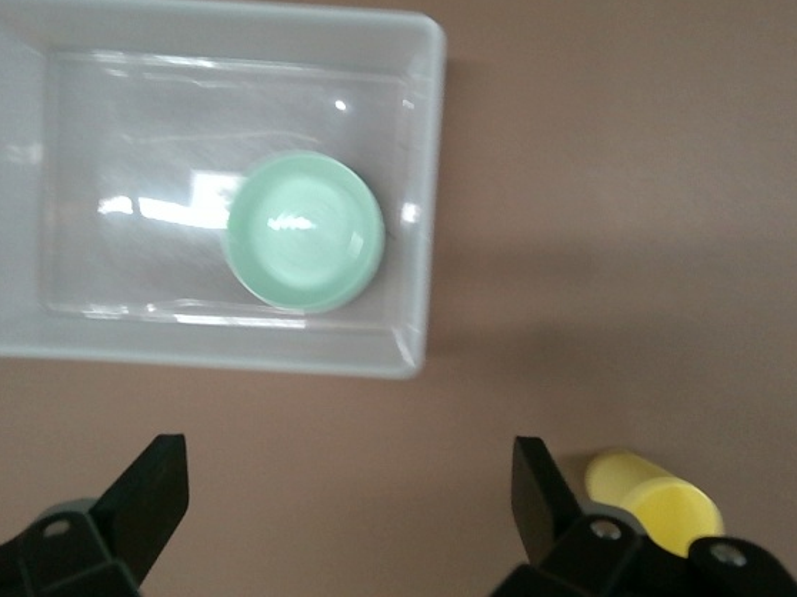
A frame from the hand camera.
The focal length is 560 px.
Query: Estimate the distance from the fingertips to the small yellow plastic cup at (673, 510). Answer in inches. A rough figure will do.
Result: 15
